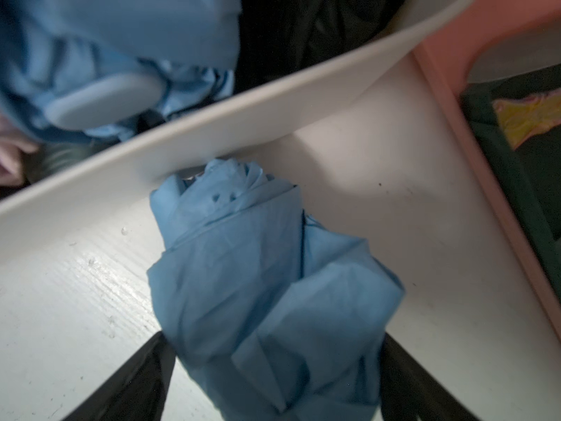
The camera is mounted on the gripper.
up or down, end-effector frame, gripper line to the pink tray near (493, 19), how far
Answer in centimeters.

up: 11.6 centimeters

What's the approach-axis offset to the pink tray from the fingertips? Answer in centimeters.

around 9.7 centimeters

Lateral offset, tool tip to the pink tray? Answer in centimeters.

right: 12.2 centimeters

